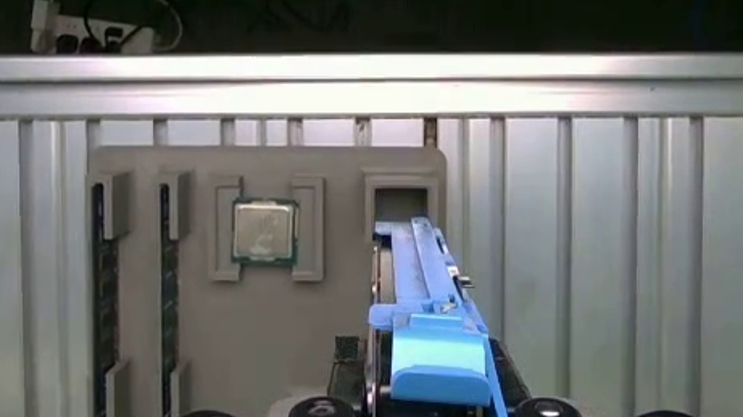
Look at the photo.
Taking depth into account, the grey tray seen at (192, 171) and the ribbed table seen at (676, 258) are 11 in apart.
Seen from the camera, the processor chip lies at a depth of 14 in.
